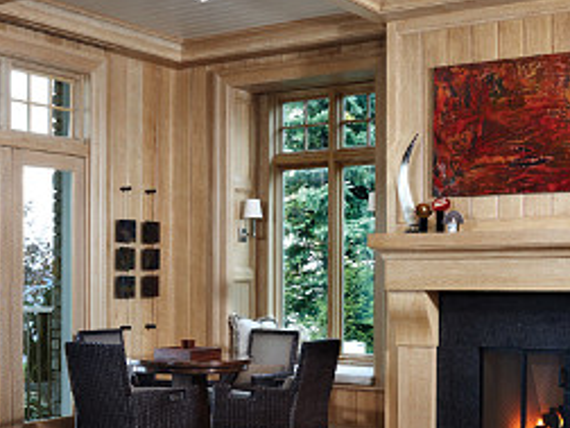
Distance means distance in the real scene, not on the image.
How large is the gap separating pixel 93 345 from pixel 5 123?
1838mm

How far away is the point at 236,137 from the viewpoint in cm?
839

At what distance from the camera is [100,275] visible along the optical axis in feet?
25.1

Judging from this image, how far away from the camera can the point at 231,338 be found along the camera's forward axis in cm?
787

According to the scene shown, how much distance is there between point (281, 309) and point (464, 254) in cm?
248

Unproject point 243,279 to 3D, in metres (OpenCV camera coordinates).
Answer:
(-0.33, 0.51, 8.46)

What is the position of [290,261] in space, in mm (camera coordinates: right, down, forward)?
(45, 379, 8583)

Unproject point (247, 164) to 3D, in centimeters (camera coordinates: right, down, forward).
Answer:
(-29, -39, 860)

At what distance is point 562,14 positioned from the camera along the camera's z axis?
20.8 ft

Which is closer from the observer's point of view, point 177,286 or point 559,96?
point 559,96

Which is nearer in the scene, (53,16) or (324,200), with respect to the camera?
(53,16)

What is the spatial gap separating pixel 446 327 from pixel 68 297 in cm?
263

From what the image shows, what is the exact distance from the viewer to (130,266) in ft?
25.9

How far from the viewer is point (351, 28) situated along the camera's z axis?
736 centimetres

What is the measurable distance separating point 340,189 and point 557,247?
8.50ft

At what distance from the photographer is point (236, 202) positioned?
8392 millimetres

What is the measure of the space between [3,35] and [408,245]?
2.88 meters

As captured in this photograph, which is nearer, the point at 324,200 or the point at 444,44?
the point at 444,44

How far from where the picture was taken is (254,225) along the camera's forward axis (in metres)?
8.61

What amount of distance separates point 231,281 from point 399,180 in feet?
6.77

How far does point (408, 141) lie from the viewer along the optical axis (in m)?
6.82
